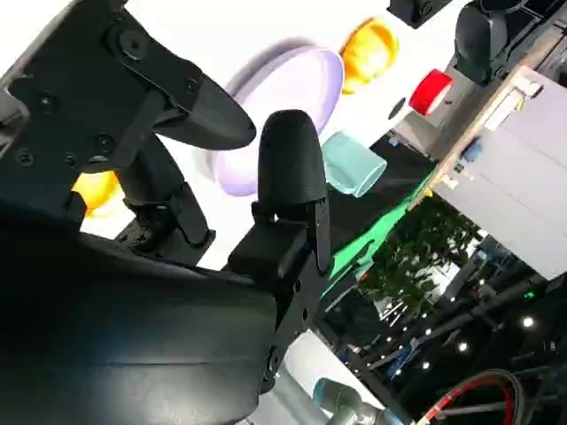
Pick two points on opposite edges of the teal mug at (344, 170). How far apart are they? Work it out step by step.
Real size ~ 8.2 cm
Edge pixels: (333, 186), (362, 145)
Size in the image = sqrt((362 - 333)**2 + (186 - 145)**2) = 50 px
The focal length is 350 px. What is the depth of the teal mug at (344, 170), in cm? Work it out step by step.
Depth = focal length * real size / size in the image = 350 * 8.2 / 50 = 57.4 cm
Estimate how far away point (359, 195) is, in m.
0.622
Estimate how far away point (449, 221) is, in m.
3.578
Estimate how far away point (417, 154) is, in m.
1.252
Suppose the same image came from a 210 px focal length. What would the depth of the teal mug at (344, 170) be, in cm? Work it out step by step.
Depth = focal length * real size / size in the image = 210 * 8.2 / 50 = 34.4 cm
